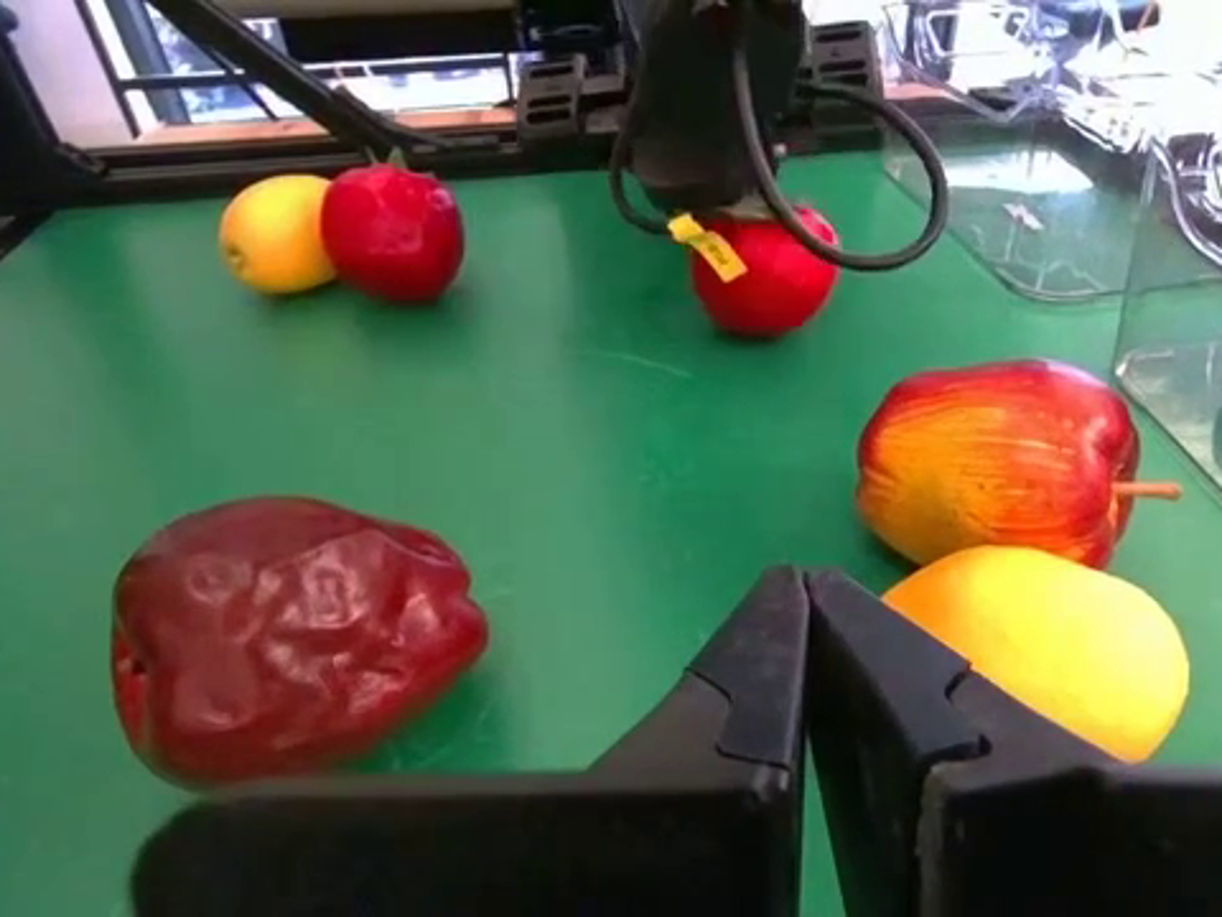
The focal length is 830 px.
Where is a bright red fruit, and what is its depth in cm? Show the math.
Position in the image: (390, 217)
Edges: (375, 293), (410, 171)
Size in the image = sqrt((410 - 375)**2 + (293 - 171)**2) = 127 px
Real size ~ 6.3 cm
Distance = focal length * real size / size in the image = 830 * 6.3 / 127 = 41.2 cm
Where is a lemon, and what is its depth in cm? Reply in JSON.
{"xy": [1057, 627], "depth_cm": 20.3}
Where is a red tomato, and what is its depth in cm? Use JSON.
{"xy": [757, 306], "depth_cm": 37.8}
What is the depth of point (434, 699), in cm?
22.0
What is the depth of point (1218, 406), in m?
0.367
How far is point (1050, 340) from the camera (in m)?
0.413
